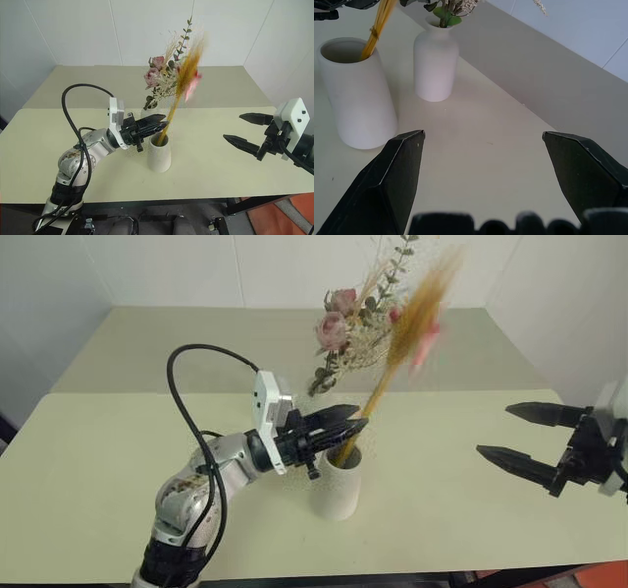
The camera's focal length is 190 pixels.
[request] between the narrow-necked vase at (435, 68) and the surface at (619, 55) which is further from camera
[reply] surface at (619, 55)
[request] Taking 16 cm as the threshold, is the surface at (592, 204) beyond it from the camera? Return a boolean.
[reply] false
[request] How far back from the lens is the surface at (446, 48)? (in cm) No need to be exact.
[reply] 30
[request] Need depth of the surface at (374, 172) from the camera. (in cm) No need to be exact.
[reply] 6
